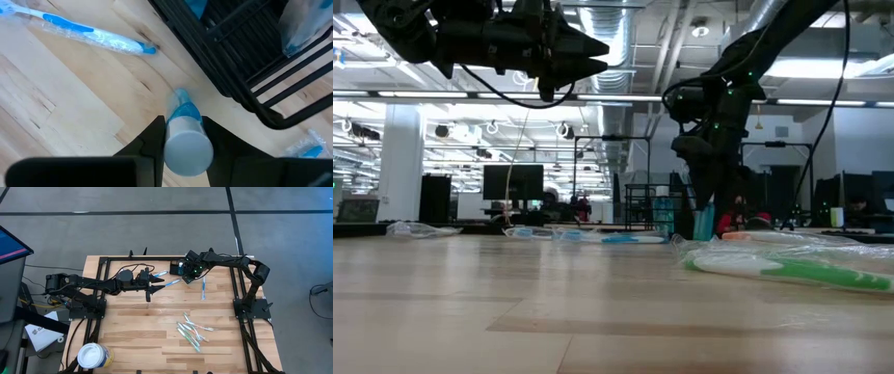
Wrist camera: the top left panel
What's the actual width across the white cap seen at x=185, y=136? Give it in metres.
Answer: approximately 0.020 m
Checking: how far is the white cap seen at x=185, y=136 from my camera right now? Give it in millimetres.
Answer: approximately 70 mm
